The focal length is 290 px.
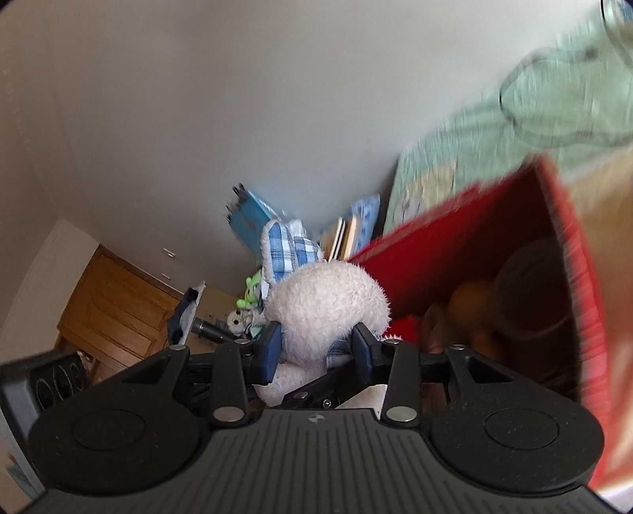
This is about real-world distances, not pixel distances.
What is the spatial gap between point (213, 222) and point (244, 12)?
0.84 meters

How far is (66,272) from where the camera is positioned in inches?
74.42

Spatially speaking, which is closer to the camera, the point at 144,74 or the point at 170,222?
the point at 144,74

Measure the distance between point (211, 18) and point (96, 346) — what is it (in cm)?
255.8

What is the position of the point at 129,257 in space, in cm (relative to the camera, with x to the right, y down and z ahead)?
(-149.8, 0.3, 199.3)

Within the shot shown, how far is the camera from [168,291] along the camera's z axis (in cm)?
234.2

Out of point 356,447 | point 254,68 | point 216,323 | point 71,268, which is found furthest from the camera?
point 71,268

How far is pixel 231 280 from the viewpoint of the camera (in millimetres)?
1595

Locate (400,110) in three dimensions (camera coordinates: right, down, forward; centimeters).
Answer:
(16.8, -30.4, 53.9)

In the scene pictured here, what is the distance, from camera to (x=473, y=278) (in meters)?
0.23

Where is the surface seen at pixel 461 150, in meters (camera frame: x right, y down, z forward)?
(0.241, -0.181, 0.433)

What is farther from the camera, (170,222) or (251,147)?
(170,222)

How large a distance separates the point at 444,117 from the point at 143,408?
0.64 m

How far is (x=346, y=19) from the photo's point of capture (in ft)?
1.32

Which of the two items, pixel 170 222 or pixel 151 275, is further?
pixel 151 275

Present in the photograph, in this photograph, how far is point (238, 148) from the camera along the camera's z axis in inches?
30.01

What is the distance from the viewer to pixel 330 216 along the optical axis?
0.89m

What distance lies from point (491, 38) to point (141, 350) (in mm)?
2756

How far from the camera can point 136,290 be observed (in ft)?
7.35

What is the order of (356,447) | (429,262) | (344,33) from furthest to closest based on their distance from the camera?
1. (344,33)
2. (429,262)
3. (356,447)

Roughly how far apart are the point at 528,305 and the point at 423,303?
11.2 cm

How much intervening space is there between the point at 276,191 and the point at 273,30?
49.3cm

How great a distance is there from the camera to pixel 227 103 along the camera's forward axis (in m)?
0.64
